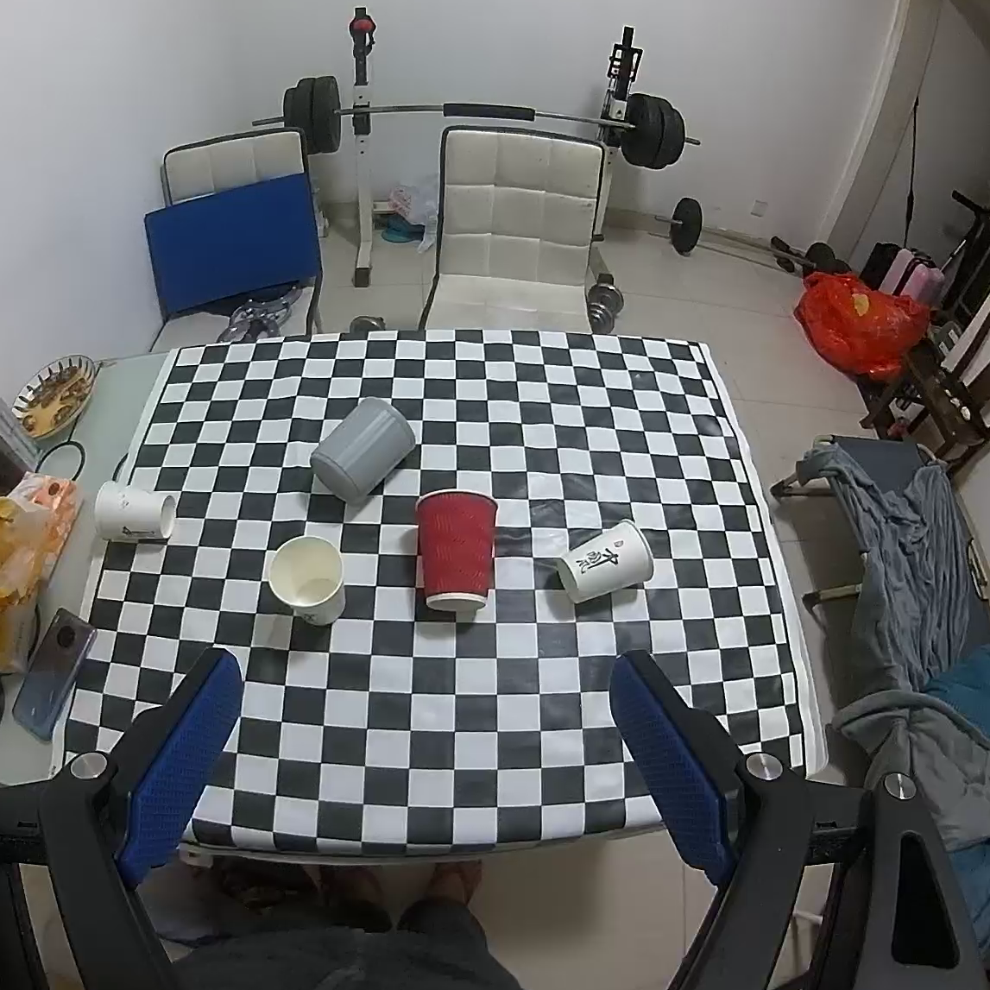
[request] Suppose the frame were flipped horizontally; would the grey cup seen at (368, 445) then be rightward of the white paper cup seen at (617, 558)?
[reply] yes
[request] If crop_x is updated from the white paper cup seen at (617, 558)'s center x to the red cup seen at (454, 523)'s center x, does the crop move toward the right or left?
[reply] left
